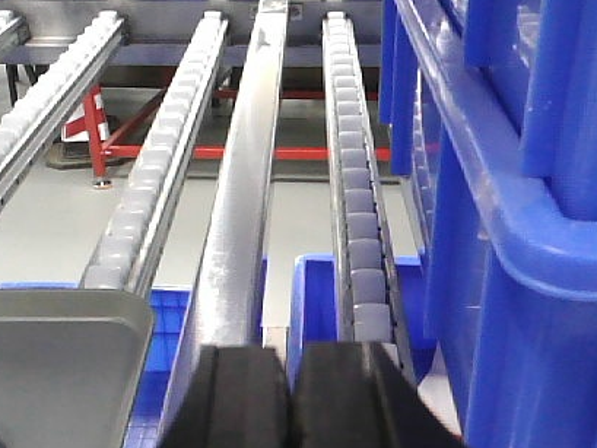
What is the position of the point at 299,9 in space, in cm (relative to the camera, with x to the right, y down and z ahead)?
(0.2, -31.6, 105.4)

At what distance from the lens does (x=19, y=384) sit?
1.225ft

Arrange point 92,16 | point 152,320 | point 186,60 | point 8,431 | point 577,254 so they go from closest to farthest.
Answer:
point 577,254 → point 8,431 → point 152,320 → point 186,60 → point 92,16

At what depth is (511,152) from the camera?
9.27 inches

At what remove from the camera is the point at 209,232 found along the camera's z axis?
0.498 metres

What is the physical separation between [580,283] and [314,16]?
919 millimetres

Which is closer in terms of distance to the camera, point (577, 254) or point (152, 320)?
point (577, 254)

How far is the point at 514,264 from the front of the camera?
0.648ft

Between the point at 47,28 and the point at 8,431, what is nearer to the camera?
the point at 8,431

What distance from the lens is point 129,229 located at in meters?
0.538

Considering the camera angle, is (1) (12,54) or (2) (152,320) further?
(1) (12,54)

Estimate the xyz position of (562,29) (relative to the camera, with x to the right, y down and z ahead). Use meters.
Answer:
(0.075, -0.055, 0.205)

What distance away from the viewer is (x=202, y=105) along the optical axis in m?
0.788

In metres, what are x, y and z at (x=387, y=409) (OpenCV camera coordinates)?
(0.011, 0.023, 0.089)

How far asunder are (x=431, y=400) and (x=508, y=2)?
0.266 m

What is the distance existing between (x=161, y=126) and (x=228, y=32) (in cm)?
36.3

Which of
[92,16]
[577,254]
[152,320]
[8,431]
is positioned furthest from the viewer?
[92,16]

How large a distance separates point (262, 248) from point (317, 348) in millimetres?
373

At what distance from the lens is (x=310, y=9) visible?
105.1cm

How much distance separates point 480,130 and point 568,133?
1.70 inches

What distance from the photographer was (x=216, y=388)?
0.088 metres

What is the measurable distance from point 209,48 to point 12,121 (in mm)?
309

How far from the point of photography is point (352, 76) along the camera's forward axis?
84.6 cm
